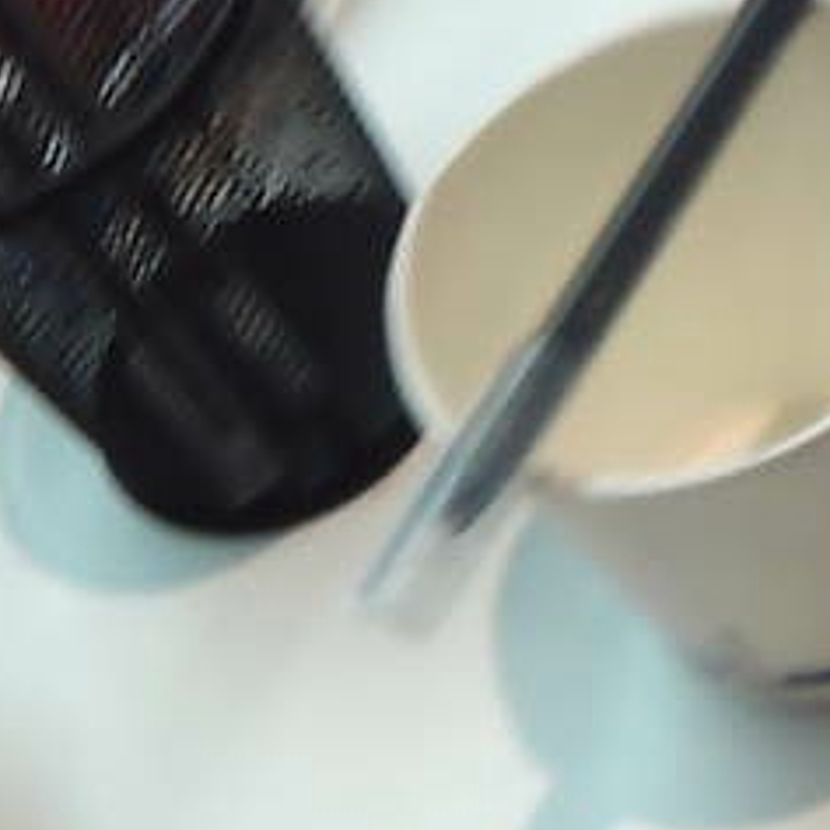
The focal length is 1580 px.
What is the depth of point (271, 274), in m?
0.263
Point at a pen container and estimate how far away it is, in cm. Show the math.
Location: (208, 236)
Opposite edges: (1, 353), (299, 14)
Span in pixels = sqrt((299 - 1)^2 + (353 - 14)^2) = 451 px
Physical span ≈ 7.3 cm
Distance from the camera = focal length * physical span / span in pixels = 1580 * 7.3 / 451 = 25.6 cm
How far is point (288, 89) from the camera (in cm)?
24.7
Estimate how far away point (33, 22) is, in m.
0.274
